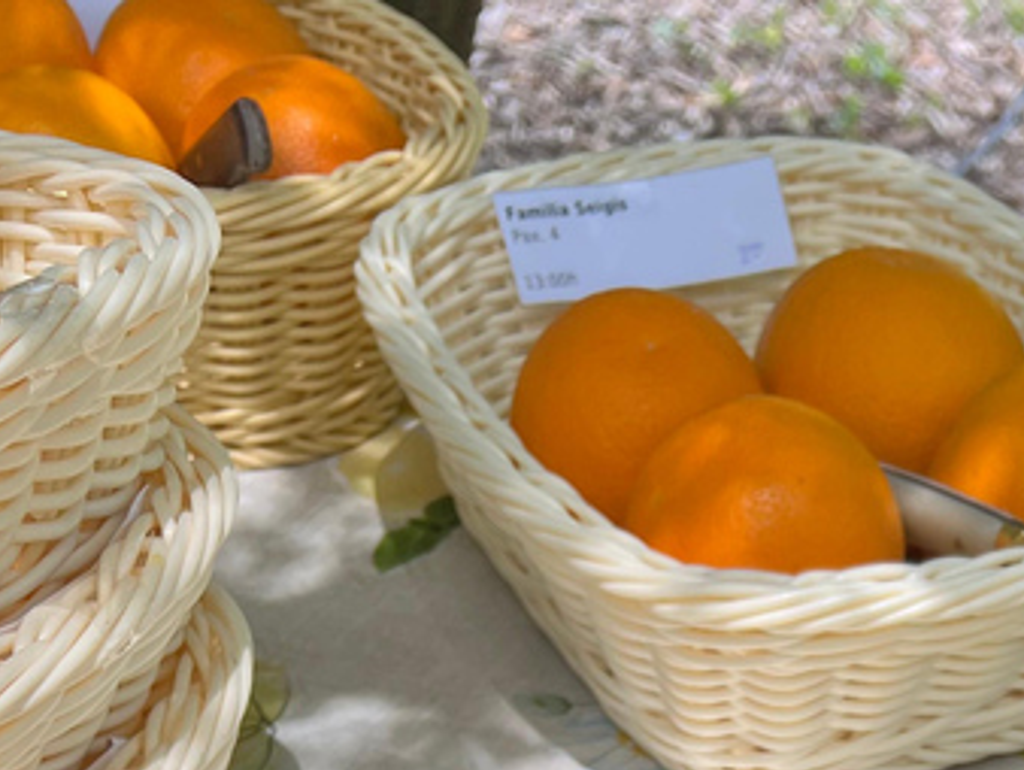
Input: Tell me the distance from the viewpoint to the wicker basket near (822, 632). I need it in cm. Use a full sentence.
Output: Seen from the camera, the wicker basket near (822, 632) lies at a depth of 70.2 centimetres.
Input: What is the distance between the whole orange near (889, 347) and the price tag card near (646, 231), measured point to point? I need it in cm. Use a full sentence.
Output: Measured point to point, the whole orange near (889, 347) and the price tag card near (646, 231) are 11.5 centimetres apart.
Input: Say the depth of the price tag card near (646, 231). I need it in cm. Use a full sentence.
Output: From the viewpoint of this photo, the price tag card near (646, 231) is 88.0 centimetres away.
